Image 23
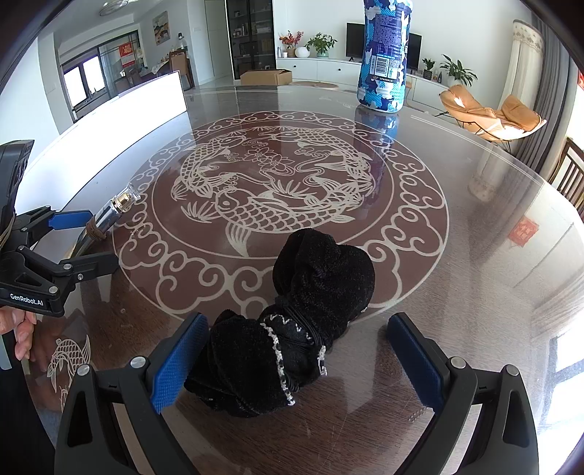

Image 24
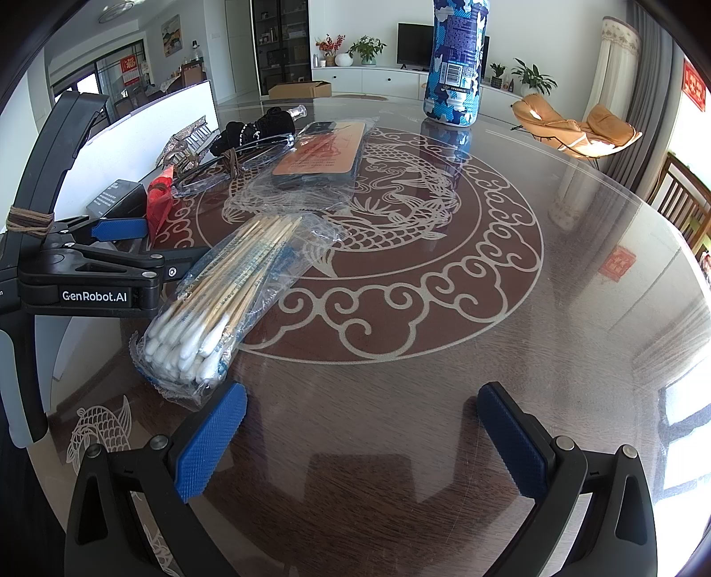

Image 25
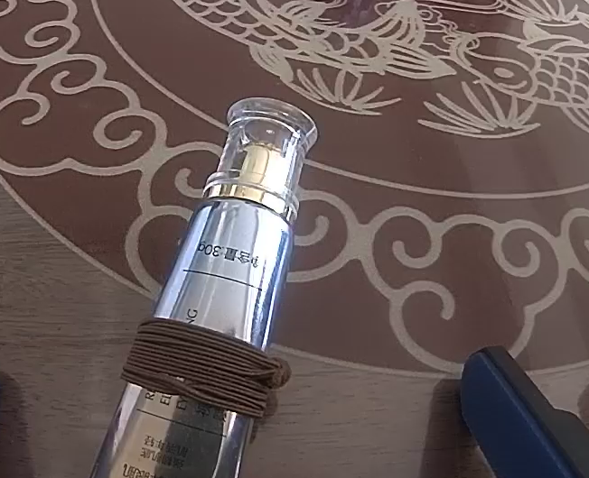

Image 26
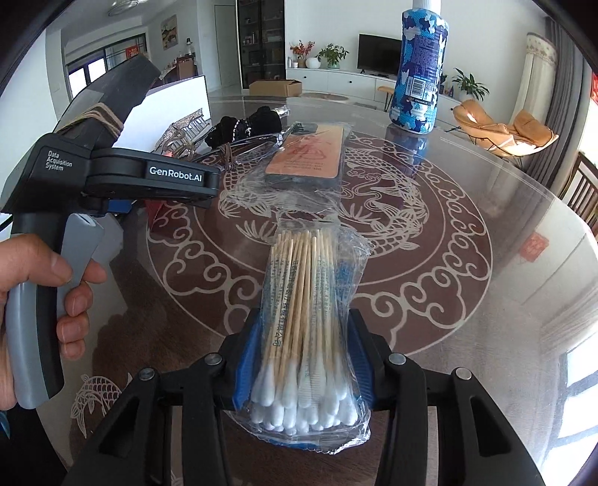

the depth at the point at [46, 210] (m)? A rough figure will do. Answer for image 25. 0.13 meters
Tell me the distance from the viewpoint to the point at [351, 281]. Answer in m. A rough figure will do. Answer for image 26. 0.13 meters
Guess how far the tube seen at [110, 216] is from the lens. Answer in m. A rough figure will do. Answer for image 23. 0.15 meters
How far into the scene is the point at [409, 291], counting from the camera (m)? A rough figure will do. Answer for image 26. 0.14 meters
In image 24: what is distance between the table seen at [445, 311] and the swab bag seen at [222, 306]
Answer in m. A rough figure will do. 0.11 meters
